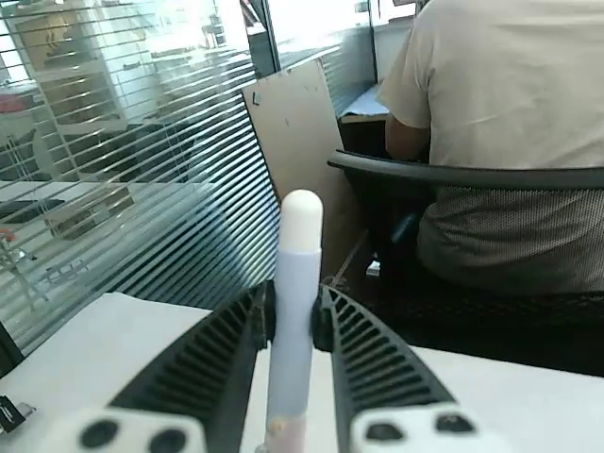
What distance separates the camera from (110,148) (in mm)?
857

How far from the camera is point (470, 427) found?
74 mm

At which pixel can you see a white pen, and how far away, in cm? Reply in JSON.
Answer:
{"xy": [300, 227], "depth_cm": 13.2}

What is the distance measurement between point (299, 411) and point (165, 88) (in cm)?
96.4

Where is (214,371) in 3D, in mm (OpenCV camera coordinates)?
(-21, 32, 94)

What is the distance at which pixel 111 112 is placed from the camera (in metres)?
0.852

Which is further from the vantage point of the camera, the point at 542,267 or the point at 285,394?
the point at 542,267

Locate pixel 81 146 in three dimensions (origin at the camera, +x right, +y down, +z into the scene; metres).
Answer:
(-0.429, -0.151, 0.803)

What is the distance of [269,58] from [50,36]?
680mm

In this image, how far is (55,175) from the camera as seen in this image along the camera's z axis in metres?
0.759

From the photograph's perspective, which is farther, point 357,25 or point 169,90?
point 357,25

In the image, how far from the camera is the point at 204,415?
0.082 meters

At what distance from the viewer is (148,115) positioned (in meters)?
0.928

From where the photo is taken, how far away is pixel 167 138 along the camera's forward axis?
98.2cm

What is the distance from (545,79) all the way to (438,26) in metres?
0.171

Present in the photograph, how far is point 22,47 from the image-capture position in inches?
27.41

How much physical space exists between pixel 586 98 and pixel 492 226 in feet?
0.750

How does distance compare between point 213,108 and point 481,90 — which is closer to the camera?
point 481,90
